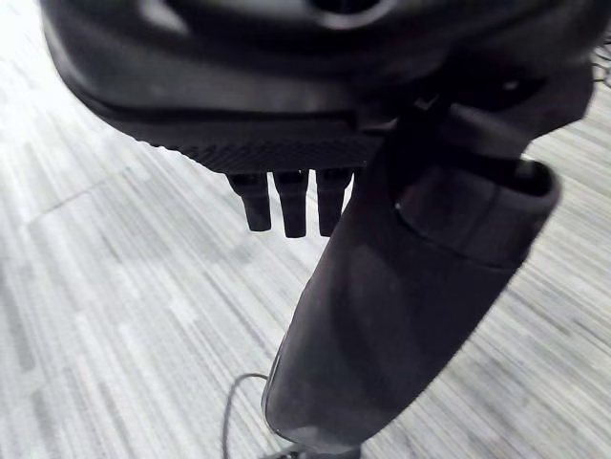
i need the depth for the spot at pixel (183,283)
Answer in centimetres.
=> I'd say 65.9 cm.
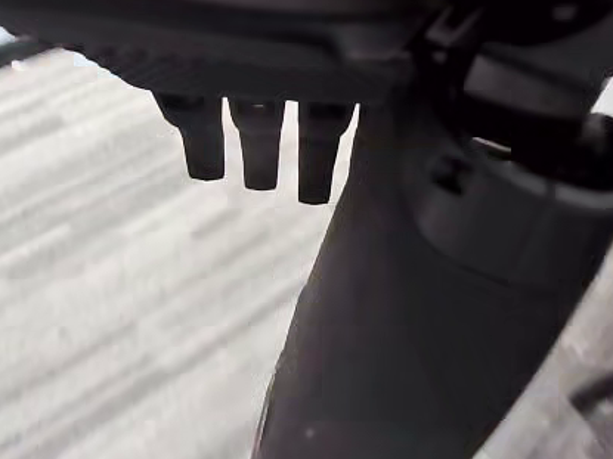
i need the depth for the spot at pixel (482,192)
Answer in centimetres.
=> I'd say 6.7 cm.
